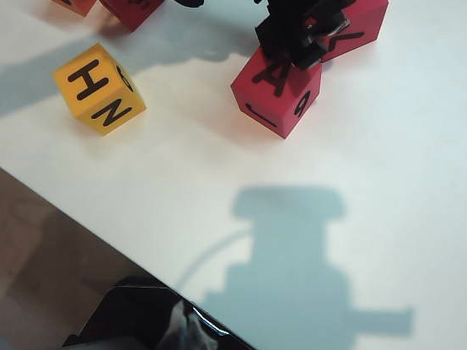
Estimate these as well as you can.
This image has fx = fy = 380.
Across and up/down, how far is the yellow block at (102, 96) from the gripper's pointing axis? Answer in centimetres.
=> Move the gripper 9.6 cm left and 2.6 cm down.
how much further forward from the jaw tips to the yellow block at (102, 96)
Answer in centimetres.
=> 24.3 cm.
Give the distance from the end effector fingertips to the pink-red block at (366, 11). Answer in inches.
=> My estimate: 11.0 in.
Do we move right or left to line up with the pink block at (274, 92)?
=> Going by the photo, right.
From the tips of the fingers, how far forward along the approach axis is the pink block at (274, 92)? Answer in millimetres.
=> About 220 mm along the axis.
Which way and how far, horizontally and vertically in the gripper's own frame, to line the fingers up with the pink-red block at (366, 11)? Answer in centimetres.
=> Go 11.2 cm right and 3.8 cm up.
